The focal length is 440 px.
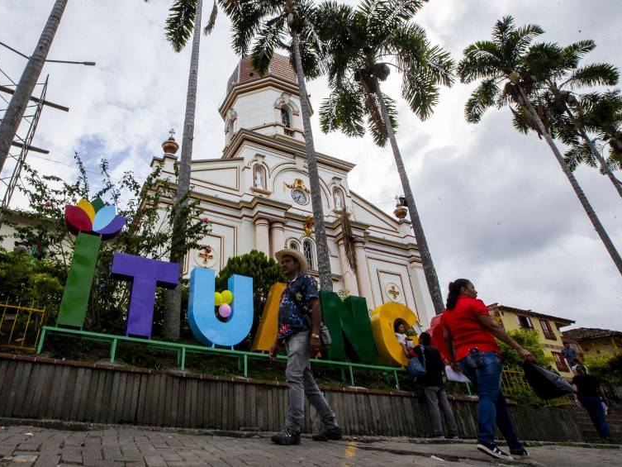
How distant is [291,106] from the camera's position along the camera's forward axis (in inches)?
1127

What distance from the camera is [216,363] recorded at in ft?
25.0

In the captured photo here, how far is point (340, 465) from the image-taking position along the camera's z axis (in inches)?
114

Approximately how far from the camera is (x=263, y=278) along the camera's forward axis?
1177cm

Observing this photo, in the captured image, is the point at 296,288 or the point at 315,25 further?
the point at 315,25

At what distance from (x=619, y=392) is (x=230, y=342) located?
14979 millimetres

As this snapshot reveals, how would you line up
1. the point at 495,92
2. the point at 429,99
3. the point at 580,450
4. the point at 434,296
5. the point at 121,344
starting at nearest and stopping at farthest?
the point at 580,450
the point at 121,344
the point at 434,296
the point at 429,99
the point at 495,92

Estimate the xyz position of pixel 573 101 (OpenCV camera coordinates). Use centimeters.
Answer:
(1222, -615, 2050)

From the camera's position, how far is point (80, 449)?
2.99 meters

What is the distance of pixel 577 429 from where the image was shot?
8.79 meters

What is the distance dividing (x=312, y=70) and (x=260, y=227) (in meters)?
7.01

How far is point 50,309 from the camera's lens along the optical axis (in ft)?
23.1

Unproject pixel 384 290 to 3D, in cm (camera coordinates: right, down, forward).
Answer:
(362, 281, 2171)

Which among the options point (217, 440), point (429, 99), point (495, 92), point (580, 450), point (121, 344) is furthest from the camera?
point (495, 92)

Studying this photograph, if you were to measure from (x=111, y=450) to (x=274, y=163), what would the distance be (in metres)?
20.9

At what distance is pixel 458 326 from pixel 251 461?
2.46m

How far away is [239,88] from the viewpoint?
29.2 meters

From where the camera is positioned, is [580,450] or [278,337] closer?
[278,337]

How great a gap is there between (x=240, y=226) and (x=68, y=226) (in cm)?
1231

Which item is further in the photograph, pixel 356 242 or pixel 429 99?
pixel 356 242

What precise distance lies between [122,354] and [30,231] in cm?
304

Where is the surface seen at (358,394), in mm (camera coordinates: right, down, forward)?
(715, 2446, 6688)

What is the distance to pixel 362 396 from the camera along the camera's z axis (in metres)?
6.73
